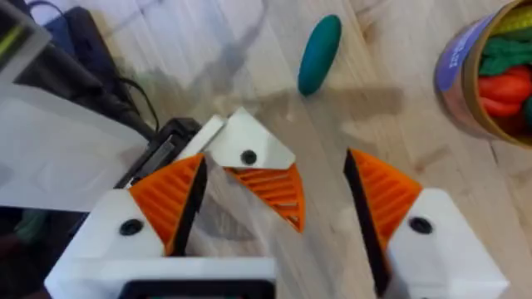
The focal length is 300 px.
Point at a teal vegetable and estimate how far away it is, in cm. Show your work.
Location: (324, 41)
Endpoints: (305, 49), (332, 60)
Apparent size = √((332 − 305)² + (60 − 49)²) = 29 px
True size ≈ 3.2 cm
Distance = focal length × true size / apparent size = 300 × 3.2 / 29 = 33.1 cm
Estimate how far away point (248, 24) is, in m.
0.360
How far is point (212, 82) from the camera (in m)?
0.374
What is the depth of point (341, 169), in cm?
37.6
